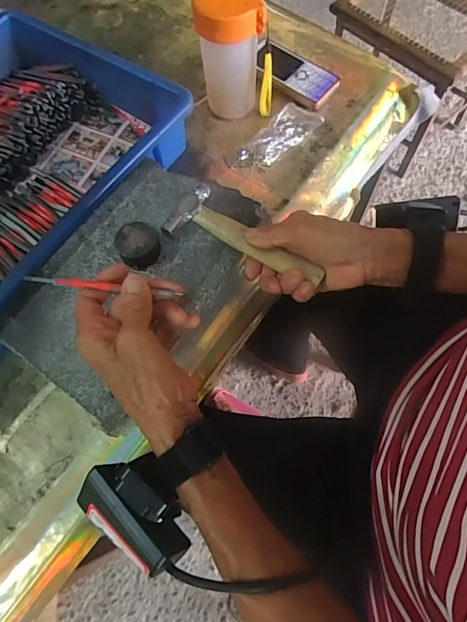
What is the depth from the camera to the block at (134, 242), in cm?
37.0
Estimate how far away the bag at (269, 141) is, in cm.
48.6
